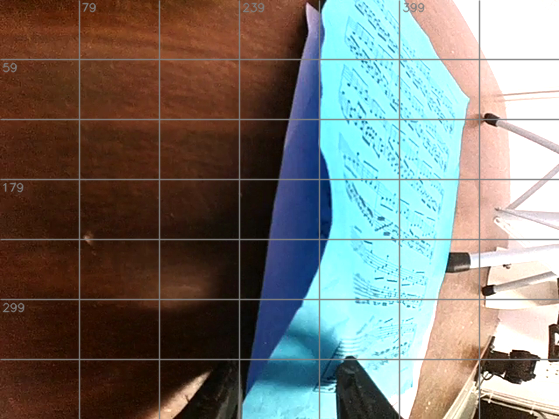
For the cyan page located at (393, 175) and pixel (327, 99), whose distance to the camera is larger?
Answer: The cyan page located at (393, 175).
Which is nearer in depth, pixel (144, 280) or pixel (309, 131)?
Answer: Pixel (144, 280).
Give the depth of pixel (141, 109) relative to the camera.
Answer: About 7.6 centimeters.
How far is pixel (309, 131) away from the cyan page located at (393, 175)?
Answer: About 7.8 centimeters.
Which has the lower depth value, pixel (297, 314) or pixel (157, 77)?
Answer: Pixel (157, 77).
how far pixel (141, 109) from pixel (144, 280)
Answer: About 5.1 centimeters.
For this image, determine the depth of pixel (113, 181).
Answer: About 7.3 centimeters.
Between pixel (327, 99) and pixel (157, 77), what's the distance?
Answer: About 7.4 centimeters.
